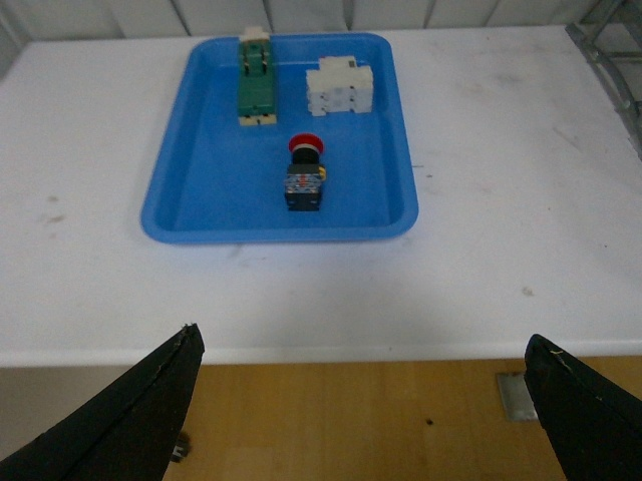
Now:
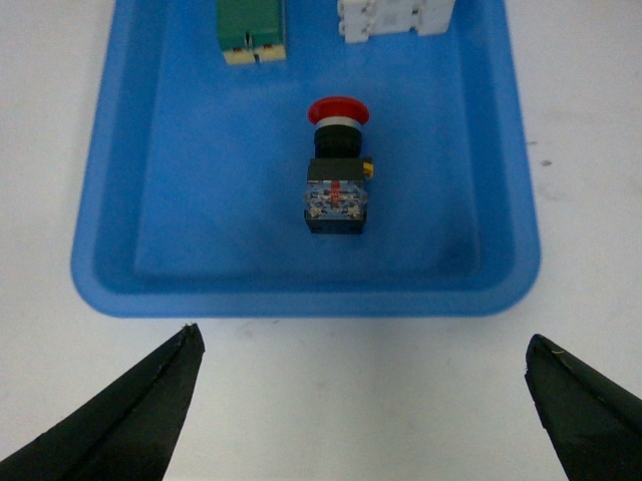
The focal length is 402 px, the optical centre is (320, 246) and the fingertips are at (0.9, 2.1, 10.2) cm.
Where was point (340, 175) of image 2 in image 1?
[305, 171]
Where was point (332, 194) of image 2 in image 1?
[300, 181]
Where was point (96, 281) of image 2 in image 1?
[156, 224]
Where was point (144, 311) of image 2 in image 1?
[184, 239]
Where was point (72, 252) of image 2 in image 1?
[143, 207]
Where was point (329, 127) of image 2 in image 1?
[300, 149]
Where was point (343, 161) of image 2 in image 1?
[308, 165]
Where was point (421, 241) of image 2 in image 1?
[355, 213]
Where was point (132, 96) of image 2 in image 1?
[184, 135]
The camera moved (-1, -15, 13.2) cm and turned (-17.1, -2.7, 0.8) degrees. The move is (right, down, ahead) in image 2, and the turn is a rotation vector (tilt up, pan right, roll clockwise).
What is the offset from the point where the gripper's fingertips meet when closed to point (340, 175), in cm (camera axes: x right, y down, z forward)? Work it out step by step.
In image 1: (305, 171)
Lens distortion: small
Without the rotation = (305, 171) rotated by (17.1, 2.7, -0.8) degrees = (321, 35)
Disparity in y = 35 - 175 = -140 px
Pixels from centre = 35 - 246 = -211 px
Depth = (focal length * move down - pixels from centre * move ahead) / disparity = (402 * (-15) - (-211) * 13.2) / (-140) = (-6030 - (-2785.2)) / (-140) = -3244.8 / (-140) = 23.2 cm
Right of the camera = (x - centre x) * depth / focal length = (340 - 320) * 23.2 / 402 = 1.2 cm
Down from the camera = (y - centre y) * depth / focal length = (175 - 246) * 23.2 / 402 = -4.1 cm
From the fingertips = (right, down, depth) - fingertips = (1.2, -4.1, 23.2) - (0.9, 2.1, 10.2) = (0.3, -6.2, 13.0) cm
Between the fingers? no
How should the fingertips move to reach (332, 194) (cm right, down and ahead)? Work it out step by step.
In image 1: (300, 181)
Lens distortion: small
Without the rotation = (300, 181) rotated by (17.1, 2.7, -0.8) degrees = (316, 48)
Disparity in y = 48 - 194 = -146 px
Pixels from centre = 48 - 246 = -198 px
Depth = (focal length * move down - pixels from centre * move ahead) / disparity = (402 * (-15) - (-198) * 13.2) / (-146) = (-6030 - (-2613.6)) / (-146) = -3416.4 / (-146) = 23.4 cm
Right of the camera = (x - centre x) * depth / focal length = (332 - 320) * 23.4 / 402 = 0.7 cm
Down from the camera = (y - centre y) * depth / focal length = (194 - 246) * 23.4 / 402 = -3.0 cm
From the fingertips = (right, down, depth) - fingertips = (0.7, -3.0, 23.4) - (0.9, 2.1, 10.2) = (-0.2, -5.1, 13.2) cm
Between the fingers? no
